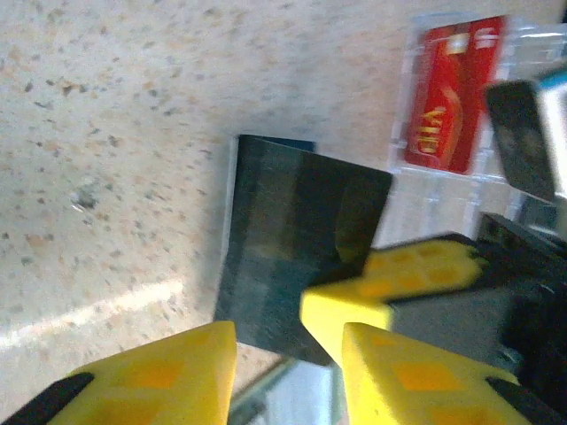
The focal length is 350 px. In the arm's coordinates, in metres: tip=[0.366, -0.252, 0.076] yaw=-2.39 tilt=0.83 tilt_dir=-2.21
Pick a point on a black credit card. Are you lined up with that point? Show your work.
Black credit card: pixel (292, 239)
Spot straight below the gripper: (167, 261)
Offset right in the picture ≈ 0.034 m
Offset up in the picture ≈ 0.010 m
Picture right, in the arm's axes = (cos(yaw), sin(yaw)) = (cos(-2.39), sin(-2.39)) = (-0.731, -0.683)
Picture up, in the arm's axes = (-sin(yaw), cos(yaw)) = (0.683, -0.731)
Move = offset right × picture right + offset up × picture up = 0.034 × (-0.731, -0.683) + 0.010 × (0.683, -0.731) = (-0.018, -0.031) m
New position = tip + move = (0.366, -0.252) + (-0.018, -0.031) = (0.348, -0.283) m
Length of the move = √((-0.018)² + (-0.031)²) = 0.036 m
Lined up (within 0.02 m)? 0.036 ≥ 0.02, so no
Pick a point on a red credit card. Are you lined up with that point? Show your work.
Red credit card: pixel (452, 93)
Spot straight below the gripper: (167, 261)
Offset right in the picture ≈ 0.177 m
Offset up in the picture ≈ 0.060 m
Picture right, in the arm's axes = (cos(yaw), sin(yaw)) = (cos(-2.39), sin(-2.39)) = (-0.731, -0.683)
Picture up, in the arm's axes = (-sin(yaw), cos(yaw)) = (0.683, -0.731)
Move = offset right × picture right + offset up × picture up = 0.177 × (-0.731, -0.683) + 0.060 × (0.683, -0.731) = (-0.088, -0.165) m
New position = tip + move = (0.366, -0.252) + (-0.088, -0.165) = (0.278, -0.417) m
Length of the move = √((-0.088)² + (-0.165)²) = 0.187 m
Lined up (within 0.02 m)? 0.187 ≥ 0.02, so no
